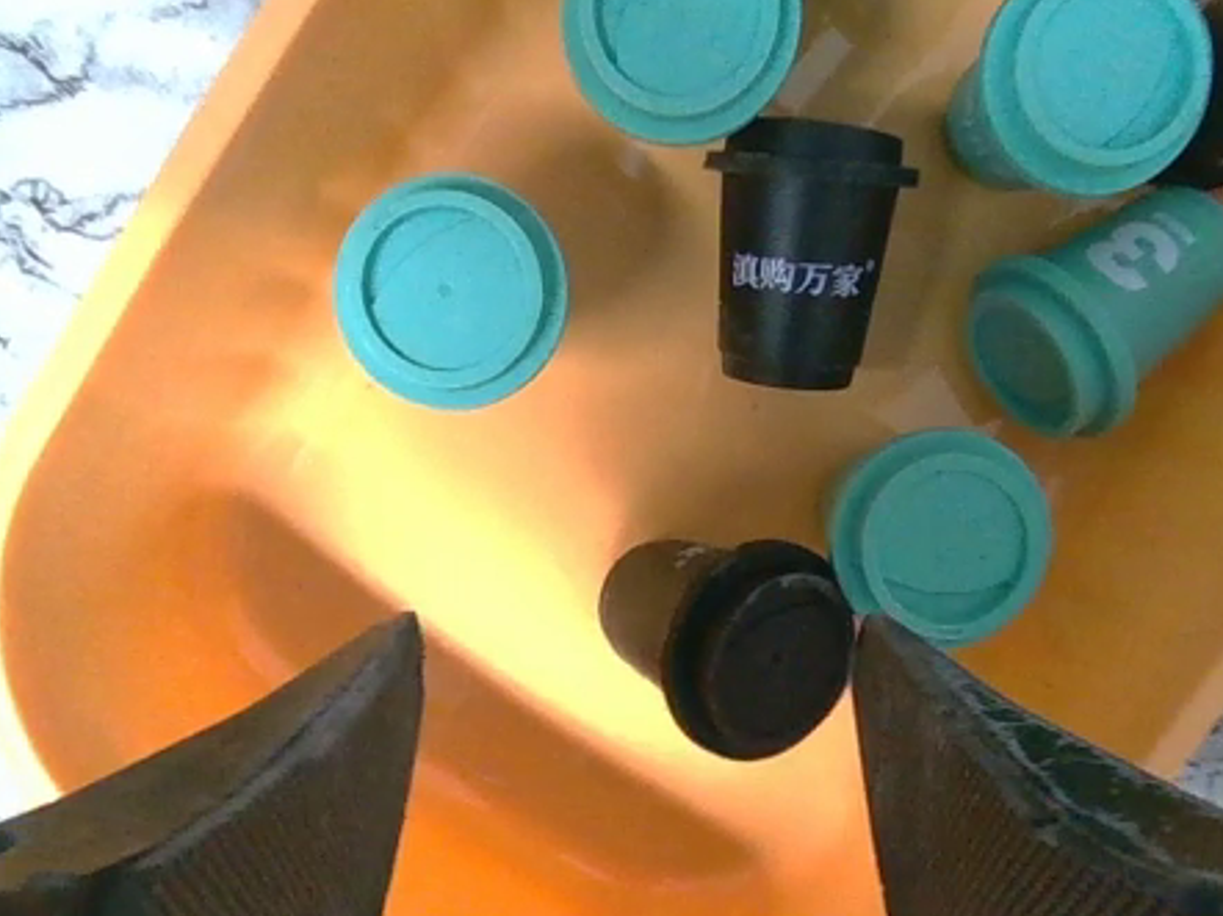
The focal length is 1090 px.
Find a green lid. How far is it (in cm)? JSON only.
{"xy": [939, 527], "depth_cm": 17.6}
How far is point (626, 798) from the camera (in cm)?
22.1
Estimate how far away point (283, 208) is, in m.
0.17
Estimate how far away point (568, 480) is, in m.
0.21
